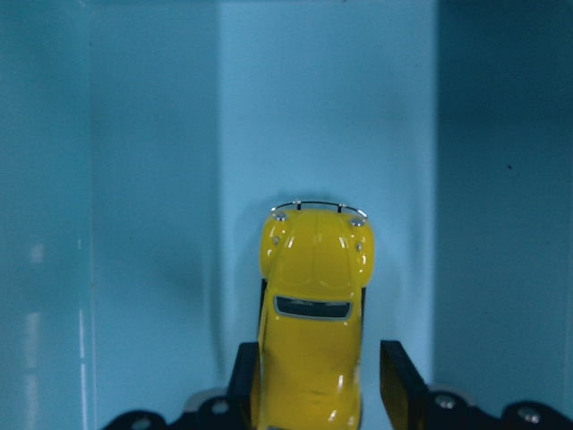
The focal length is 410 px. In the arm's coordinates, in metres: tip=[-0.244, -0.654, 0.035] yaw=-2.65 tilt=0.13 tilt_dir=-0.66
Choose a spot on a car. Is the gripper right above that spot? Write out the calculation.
Car: pixel (313, 305)
Where the gripper would land: (320, 367)
Error right in the image ≈ -0.002 m
Error up in the image ≈ 0.026 m
Image right, in the arm's axes = (cos(yaw), sin(yaw)) = (cos(-2.65), sin(-2.65)) = (-0.882, -0.472)
Image up, in the arm's axes = (-sin(yaw), cos(yaw)) = (0.472, -0.882)
Move = error right · image right + error up · image up = -0.002 · (-0.882, -0.472) + 0.026 · (0.472, -0.882) = (0.014, -0.022) m
Target = tip + move = (-0.244, -0.654) + (0.014, -0.022) = (-0.230, -0.676) m
Length of the move = √(0.014² + (-0.022)²) = 0.026 m
Lined up (within 0.02 m)? 0.026 ≥ 0.02, so no
